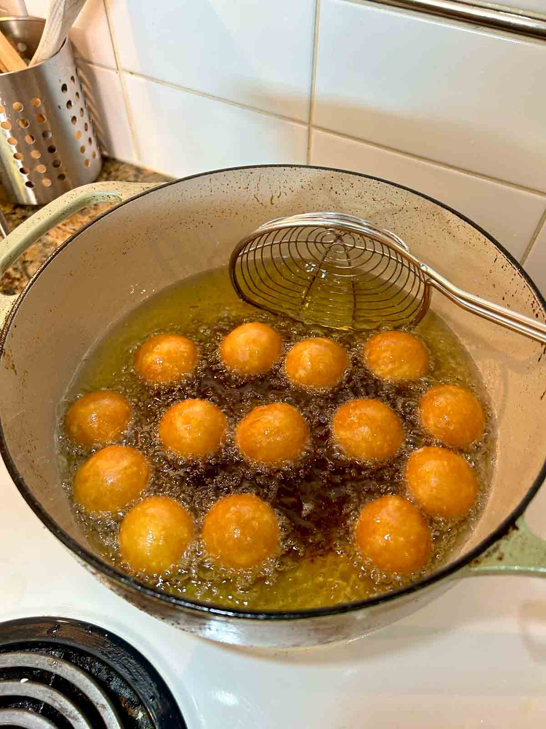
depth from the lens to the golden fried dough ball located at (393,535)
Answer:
The depth of the golden fried dough ball located at (393,535) is 43cm.
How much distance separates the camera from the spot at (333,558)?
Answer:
As far as I can tell, the spot at (333,558) is 44cm from the camera.
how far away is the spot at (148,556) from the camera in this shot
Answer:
Seen from the camera, the spot at (148,556) lies at a depth of 43cm.
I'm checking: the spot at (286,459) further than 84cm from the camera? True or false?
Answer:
False.
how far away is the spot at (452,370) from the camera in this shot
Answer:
The z-distance from the camera to the spot at (452,370) is 52cm.
